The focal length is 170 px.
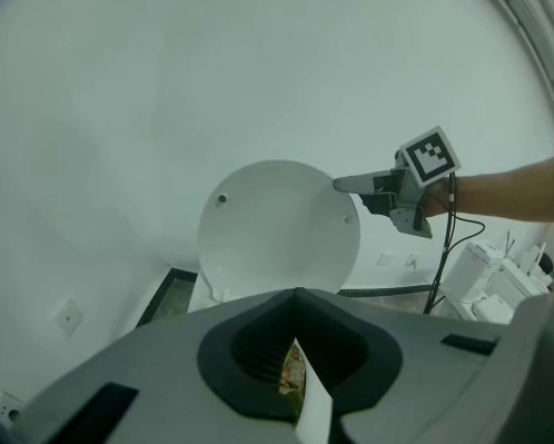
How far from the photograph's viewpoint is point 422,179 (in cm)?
17.5

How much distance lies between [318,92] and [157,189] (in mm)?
741

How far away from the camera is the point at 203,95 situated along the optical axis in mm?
477

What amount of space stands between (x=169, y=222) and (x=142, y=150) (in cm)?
33.2

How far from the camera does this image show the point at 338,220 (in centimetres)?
29.1

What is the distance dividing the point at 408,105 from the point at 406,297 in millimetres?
1152

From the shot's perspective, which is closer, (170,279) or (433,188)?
(433,188)

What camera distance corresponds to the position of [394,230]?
2.284ft

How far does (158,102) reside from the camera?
0.477 metres

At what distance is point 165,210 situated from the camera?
684 mm

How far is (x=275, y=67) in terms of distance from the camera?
1.404 feet

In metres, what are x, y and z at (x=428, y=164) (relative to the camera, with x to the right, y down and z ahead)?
(0.204, -0.076, 0.168)

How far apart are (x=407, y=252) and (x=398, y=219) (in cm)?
75.6

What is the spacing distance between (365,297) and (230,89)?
124.5 centimetres

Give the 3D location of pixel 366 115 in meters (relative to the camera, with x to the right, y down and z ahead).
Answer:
(0.316, -0.380, 0.481)

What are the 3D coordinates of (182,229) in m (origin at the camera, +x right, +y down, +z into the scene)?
(-0.432, 0.040, 0.726)

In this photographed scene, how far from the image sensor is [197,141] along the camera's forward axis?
0.555 meters

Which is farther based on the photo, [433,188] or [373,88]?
[373,88]

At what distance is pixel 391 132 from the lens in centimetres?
50.1

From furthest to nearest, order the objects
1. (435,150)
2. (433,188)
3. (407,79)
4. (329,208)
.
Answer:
(407,79) → (329,208) → (433,188) → (435,150)

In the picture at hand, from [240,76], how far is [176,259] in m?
0.870

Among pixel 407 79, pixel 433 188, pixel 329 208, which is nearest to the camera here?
pixel 433 188

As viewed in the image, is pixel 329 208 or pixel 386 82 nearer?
pixel 329 208
